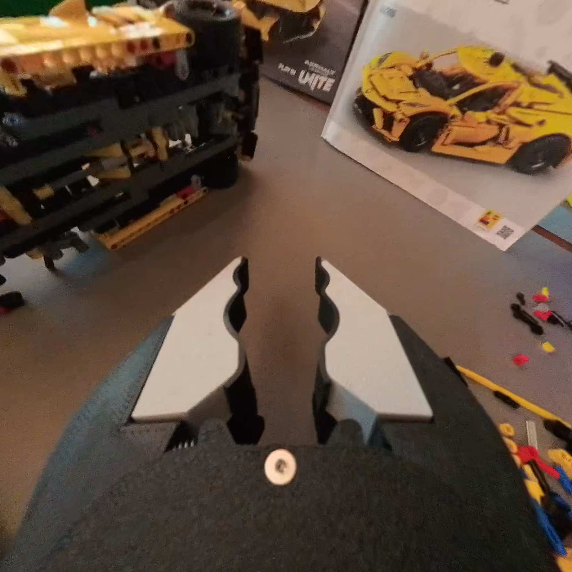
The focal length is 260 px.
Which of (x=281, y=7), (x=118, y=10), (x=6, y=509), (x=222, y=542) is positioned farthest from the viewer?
(x=281, y=7)

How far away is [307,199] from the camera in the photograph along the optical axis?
0.929ft

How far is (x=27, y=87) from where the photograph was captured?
0.12 meters

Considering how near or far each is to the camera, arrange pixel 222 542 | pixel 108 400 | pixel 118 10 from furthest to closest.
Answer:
pixel 118 10 > pixel 108 400 > pixel 222 542

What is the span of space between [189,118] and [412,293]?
0.23 metres

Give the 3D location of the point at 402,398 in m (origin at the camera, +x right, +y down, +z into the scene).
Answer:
(0.030, 0.028, 0.066)

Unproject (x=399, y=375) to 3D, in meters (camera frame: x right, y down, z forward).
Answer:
(0.032, 0.025, 0.071)

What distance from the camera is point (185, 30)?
154 mm

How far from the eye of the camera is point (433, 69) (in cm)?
26.1

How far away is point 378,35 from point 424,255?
23.5 cm

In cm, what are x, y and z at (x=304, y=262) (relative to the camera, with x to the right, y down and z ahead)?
(1.7, -2.2, 23.4)

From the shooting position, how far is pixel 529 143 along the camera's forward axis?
25.2 cm

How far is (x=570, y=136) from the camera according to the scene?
237 mm

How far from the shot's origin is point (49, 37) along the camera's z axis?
0.12 m

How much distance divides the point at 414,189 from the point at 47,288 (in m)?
0.37

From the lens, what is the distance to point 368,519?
0.141 ft

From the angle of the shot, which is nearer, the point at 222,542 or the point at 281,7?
the point at 222,542

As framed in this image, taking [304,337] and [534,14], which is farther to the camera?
[534,14]

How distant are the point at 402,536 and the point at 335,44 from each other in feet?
1.64

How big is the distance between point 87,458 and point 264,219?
0.740 ft

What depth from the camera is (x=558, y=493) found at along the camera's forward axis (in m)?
0.17

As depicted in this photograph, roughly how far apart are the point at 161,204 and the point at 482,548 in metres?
0.26

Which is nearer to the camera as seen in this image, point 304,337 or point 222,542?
point 222,542
